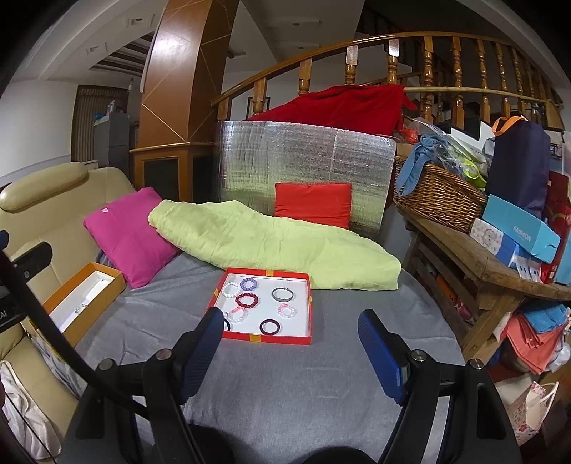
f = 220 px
To retreat from the wicker basket at pixel [439, 200], should a gripper at the image's centre head left or right in the picture? Left.
Which half of the photo would a careless crop have to discard to lose the part of the wicker basket at pixel [439, 200], left or right? Right.
